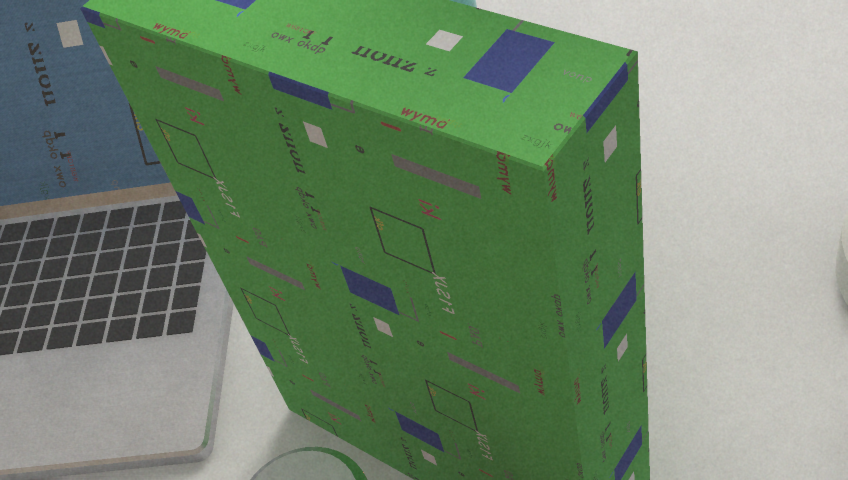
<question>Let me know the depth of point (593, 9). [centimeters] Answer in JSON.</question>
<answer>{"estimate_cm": 75.8}</answer>
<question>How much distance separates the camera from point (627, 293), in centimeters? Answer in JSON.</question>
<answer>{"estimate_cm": 36.9}</answer>
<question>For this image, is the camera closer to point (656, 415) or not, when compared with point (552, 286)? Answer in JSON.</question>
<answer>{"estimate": false}</answer>
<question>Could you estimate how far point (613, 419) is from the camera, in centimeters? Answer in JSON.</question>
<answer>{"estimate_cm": 40.9}</answer>
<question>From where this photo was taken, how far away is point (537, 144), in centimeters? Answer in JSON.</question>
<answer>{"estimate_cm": 28.1}</answer>
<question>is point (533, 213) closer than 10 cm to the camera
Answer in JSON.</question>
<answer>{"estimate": false}</answer>
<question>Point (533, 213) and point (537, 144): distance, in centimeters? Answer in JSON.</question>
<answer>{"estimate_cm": 2.2}</answer>
